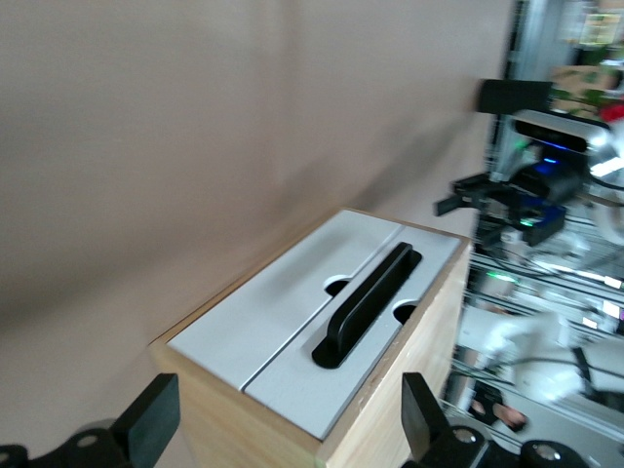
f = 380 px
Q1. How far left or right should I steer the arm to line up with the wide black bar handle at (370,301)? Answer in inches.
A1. 2.6 in to the right.

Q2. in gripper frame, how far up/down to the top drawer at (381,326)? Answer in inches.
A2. 1.6 in down.

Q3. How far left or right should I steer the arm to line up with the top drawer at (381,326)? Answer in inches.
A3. 2.9 in to the right.

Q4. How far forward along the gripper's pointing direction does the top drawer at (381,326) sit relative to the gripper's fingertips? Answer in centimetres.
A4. 20.0 cm.

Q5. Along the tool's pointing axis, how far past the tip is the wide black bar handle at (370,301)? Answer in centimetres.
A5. 20.8 cm.

